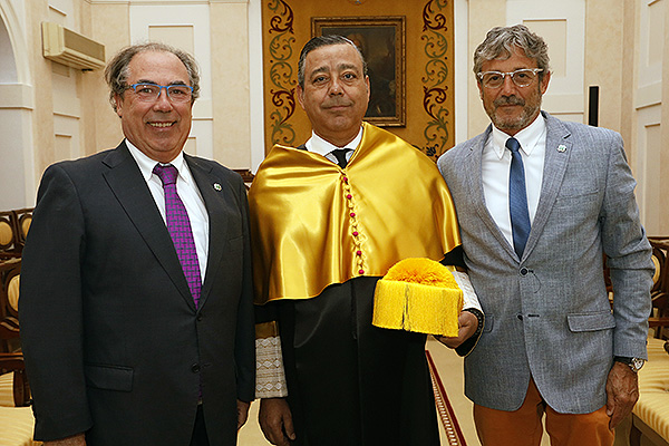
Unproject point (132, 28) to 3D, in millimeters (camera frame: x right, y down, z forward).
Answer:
(-2409, -2316, 7562)

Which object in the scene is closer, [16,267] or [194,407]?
[194,407]

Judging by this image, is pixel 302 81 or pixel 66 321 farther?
pixel 302 81

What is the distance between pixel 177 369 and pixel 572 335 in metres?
1.20

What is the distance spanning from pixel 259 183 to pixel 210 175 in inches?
9.1

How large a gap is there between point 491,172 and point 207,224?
36.8 inches

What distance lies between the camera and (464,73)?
7.70 meters

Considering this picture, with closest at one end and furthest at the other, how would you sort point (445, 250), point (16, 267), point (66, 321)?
point (66, 321), point (445, 250), point (16, 267)

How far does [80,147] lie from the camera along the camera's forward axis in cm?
748

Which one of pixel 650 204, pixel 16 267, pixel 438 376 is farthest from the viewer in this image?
pixel 650 204

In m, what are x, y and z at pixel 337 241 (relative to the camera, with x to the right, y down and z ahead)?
(0.01, 0.06, 2.03)

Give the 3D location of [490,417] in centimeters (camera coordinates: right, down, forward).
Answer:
(51, 64, 210)

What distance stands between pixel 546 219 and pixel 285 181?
84 centimetres

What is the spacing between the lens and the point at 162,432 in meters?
1.68

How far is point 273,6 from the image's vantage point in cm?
762

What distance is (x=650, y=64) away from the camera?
259 inches

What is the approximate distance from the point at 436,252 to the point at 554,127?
56cm

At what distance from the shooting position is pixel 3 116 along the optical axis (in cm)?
614

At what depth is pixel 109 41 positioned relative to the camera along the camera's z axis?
756 centimetres

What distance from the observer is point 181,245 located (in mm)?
1733

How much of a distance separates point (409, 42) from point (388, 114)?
89 centimetres

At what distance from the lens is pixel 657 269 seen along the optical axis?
4.09 m

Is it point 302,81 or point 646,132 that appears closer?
point 302,81
